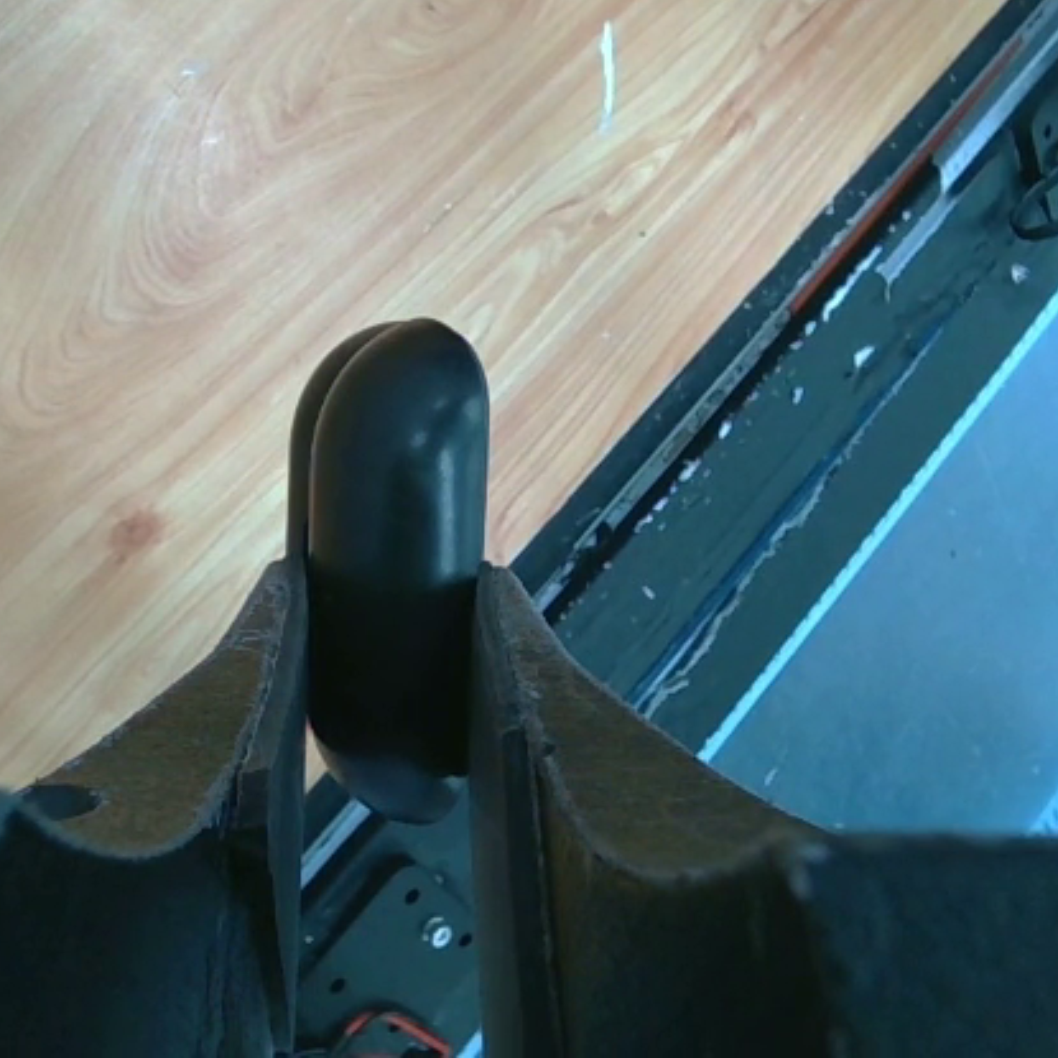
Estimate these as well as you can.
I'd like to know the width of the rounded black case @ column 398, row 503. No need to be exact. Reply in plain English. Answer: The physical width of the rounded black case @ column 398, row 503 comes out to 2 cm.
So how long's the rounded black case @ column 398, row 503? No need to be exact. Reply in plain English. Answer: The estimate for the length of the rounded black case @ column 398, row 503 is 6 cm.
